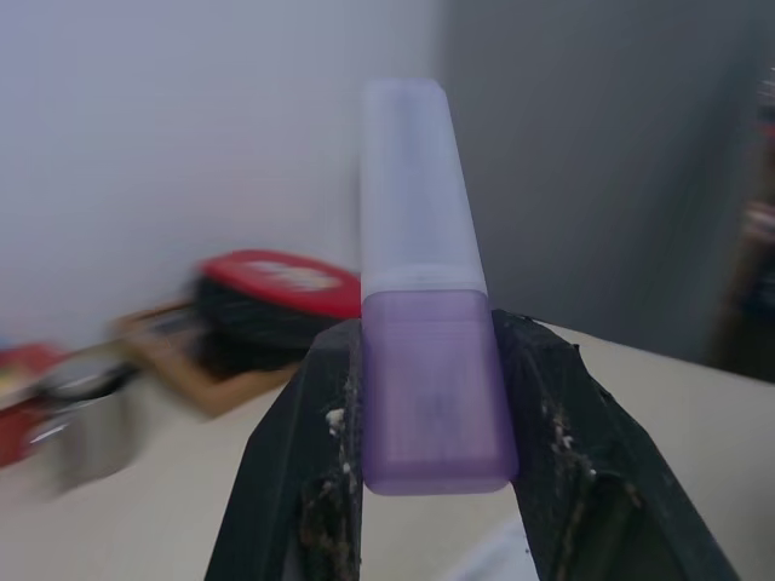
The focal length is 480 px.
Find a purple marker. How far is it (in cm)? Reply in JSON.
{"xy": [437, 423], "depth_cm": 8.2}
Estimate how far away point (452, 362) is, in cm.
8.8
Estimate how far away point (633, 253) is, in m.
0.85
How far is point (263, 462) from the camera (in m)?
0.06
